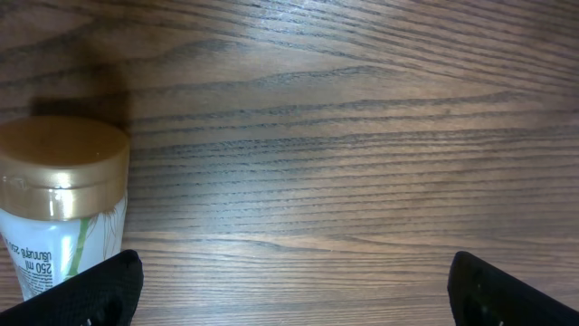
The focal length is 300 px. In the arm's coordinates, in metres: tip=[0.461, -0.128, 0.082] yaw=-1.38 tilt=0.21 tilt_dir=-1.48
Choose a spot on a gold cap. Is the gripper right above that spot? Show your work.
Gold cap: at (63, 152)
Going straight down, the gripper lands at: (258, 152)
Error right in the picture ≈ -0.080 m
Error up in the picture ≈ 0.024 m
Picture right, in the arm's axes = (cos(yaw), sin(yaw)) = (cos(-1.38), sin(-1.38)) = (0.190, -0.982)
Picture up, in the arm's axes = (-sin(yaw), cos(yaw)) = (0.982, 0.190)
Move = error right × picture right + error up × picture up = -0.080 × (0.190, -0.982) + 0.024 × (0.982, 0.190) = (0.008, 0.083) m
Goal = tip + move = (0.461, -0.128) + (0.008, 0.083) = (0.469, -0.045) m
Distance to move = √(0.008² + 0.083²) = 0.083 m
Lined up (within 0.02 m)? 0.083 ≥ 0.02, so no
